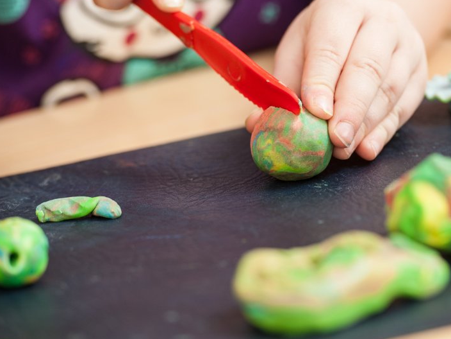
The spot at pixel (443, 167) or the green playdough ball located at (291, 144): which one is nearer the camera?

Pretty sure it's the spot at pixel (443, 167).

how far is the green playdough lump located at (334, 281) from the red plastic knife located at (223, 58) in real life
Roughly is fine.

15 cm or so.

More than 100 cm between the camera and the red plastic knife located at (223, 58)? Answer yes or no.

No

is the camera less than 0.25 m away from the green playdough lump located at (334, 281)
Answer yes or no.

No

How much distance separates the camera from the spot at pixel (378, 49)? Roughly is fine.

About 56 cm from the camera.

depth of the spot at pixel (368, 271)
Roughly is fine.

Estimated at 42 cm.

